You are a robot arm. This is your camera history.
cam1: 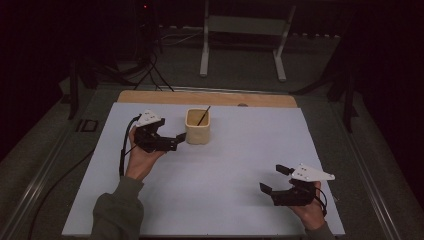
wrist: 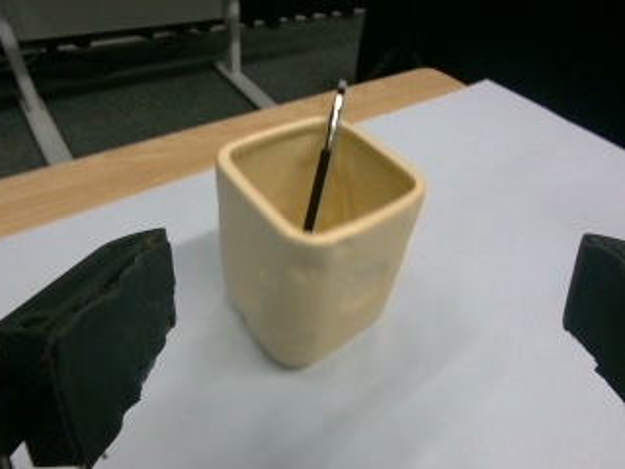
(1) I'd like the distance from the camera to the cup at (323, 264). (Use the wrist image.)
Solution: 17.8 cm.
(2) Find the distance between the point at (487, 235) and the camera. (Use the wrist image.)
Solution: 34.7 cm.
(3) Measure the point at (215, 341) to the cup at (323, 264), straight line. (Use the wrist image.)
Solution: 11.3 cm.
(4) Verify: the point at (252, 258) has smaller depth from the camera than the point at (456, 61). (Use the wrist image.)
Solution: Yes.
